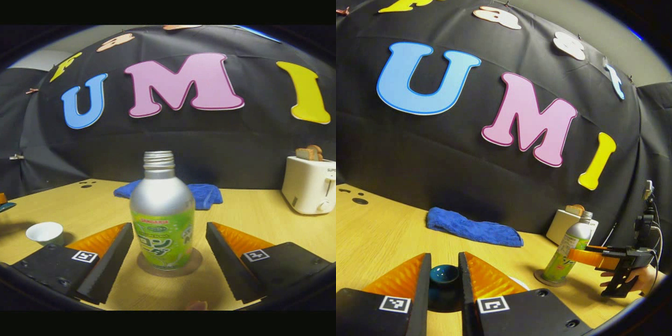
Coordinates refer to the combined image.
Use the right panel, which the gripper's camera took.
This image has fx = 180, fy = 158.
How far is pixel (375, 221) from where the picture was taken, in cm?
34.4
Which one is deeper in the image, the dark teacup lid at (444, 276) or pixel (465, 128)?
pixel (465, 128)
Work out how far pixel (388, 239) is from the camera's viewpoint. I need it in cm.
28.9
